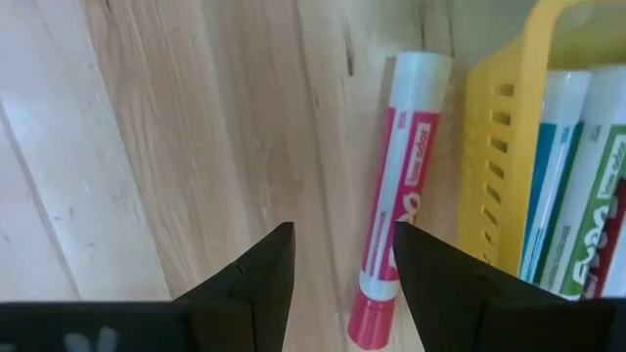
- jaw alignment to the yellow basket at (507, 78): Right 3.8 cm and up 5.1 cm.
- tool-frame move to the pink marker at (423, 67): Right 2.4 cm, up 5.3 cm and forward 1.0 cm.
- camera range to the yellow basket: 7.9 cm.
